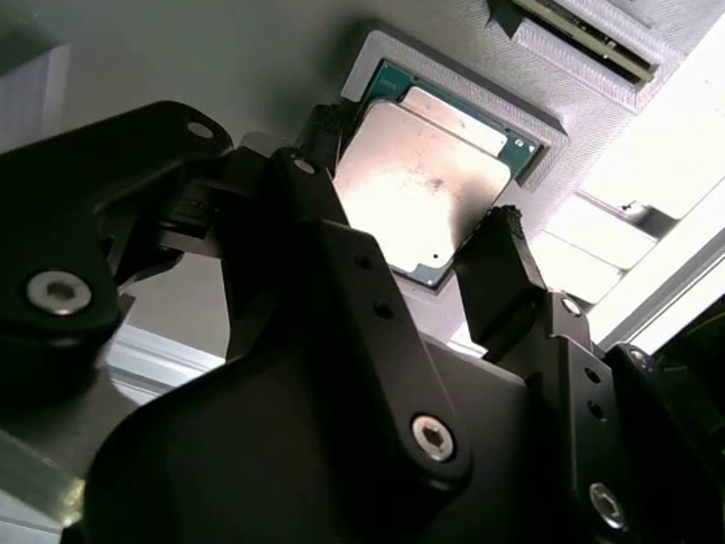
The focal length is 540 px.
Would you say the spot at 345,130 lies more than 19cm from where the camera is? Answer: No
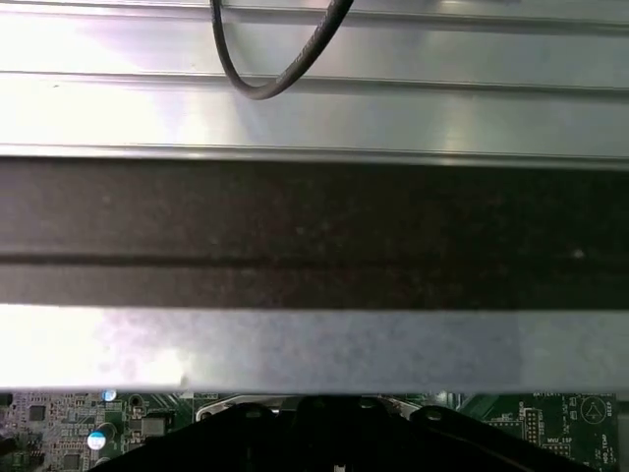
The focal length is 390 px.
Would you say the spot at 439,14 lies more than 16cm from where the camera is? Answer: Yes
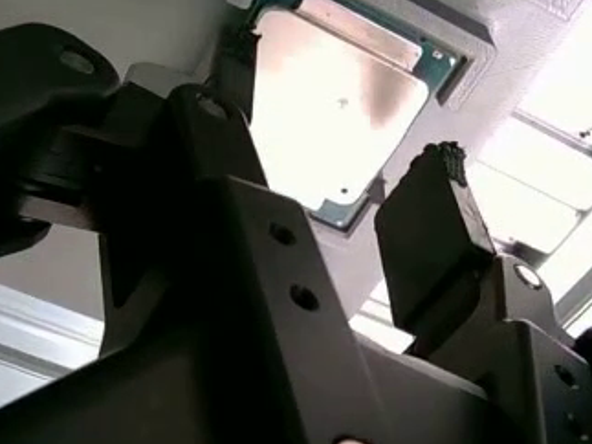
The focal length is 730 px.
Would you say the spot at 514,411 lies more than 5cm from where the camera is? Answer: Yes
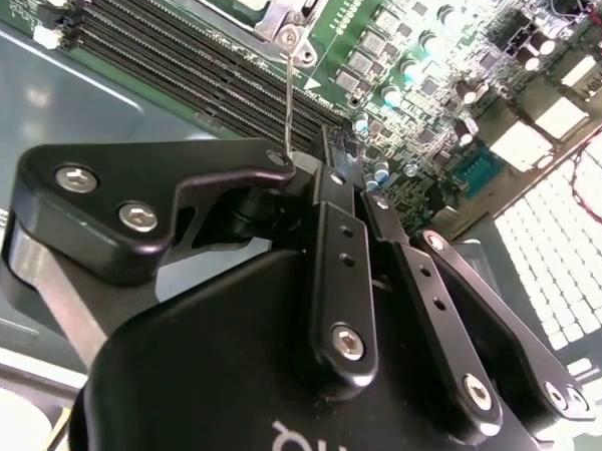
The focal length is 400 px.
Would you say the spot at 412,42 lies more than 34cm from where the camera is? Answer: No
